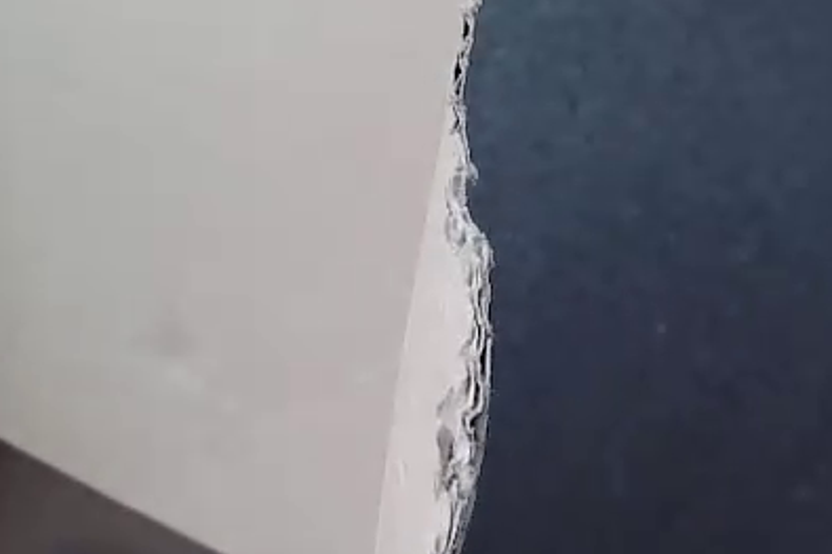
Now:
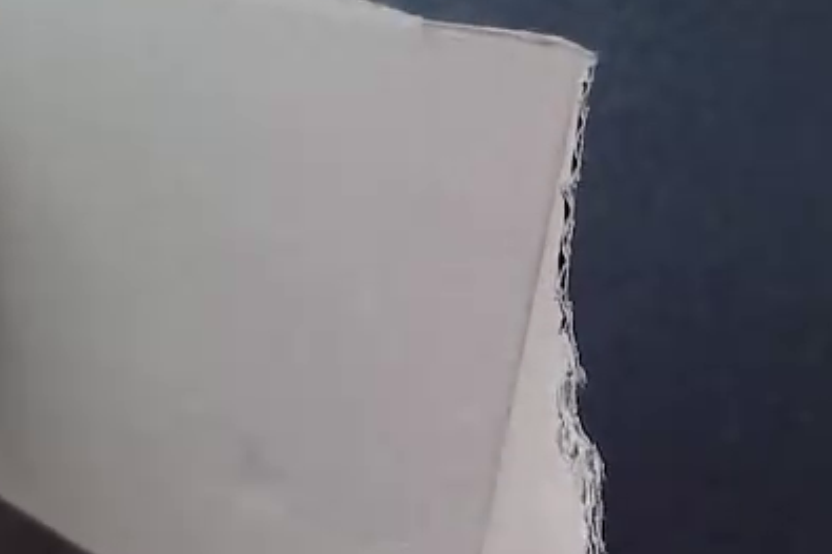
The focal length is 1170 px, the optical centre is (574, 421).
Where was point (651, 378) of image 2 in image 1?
[590, 275]
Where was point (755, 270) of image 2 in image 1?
[695, 169]
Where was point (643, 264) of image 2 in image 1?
[582, 164]
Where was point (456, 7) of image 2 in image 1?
out of view
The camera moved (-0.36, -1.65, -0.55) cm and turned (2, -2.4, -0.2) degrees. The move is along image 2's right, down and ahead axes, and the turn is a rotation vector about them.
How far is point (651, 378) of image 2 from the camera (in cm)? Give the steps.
In image 1: (590, 275)
Lens distortion: small
With the camera's turn undone = (590, 275) rotated by (-2, 2.4, 0.2) degrees = (639, 316)
Parallax in y = 316 − 378 = -62 px
Pixels from centre = 316 − 421 = -105 px
Depth = (focal length × move down − pixels from centre × move ahead) / parallax = (1170 × (-1.65) − (-105) × (-0.55)) / (-62) = (-1930.5 − 57.75) / (-62) = -1988.25 / (-62) = 32.1 cm
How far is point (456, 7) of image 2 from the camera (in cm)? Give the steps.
In image 1: out of view, so can't triangulate
Depth by eye ≈ 37.0 cm
